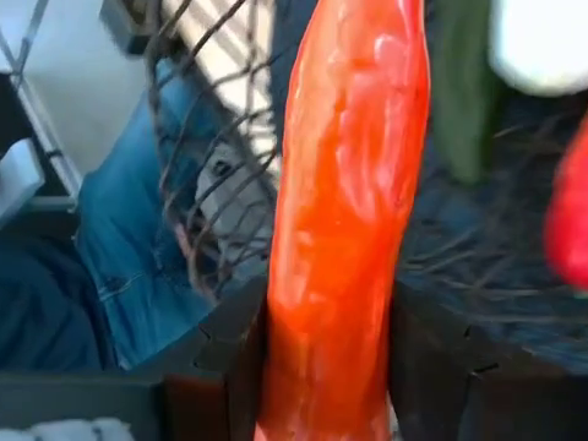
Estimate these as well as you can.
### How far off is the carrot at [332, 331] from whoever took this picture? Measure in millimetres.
Roughly 80 mm from the viewpoint.

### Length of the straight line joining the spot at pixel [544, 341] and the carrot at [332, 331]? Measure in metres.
0.198 m

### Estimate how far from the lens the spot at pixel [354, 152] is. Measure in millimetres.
Somewhere near 78 mm.

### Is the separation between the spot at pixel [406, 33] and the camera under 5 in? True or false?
true

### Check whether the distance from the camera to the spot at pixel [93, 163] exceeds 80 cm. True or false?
true

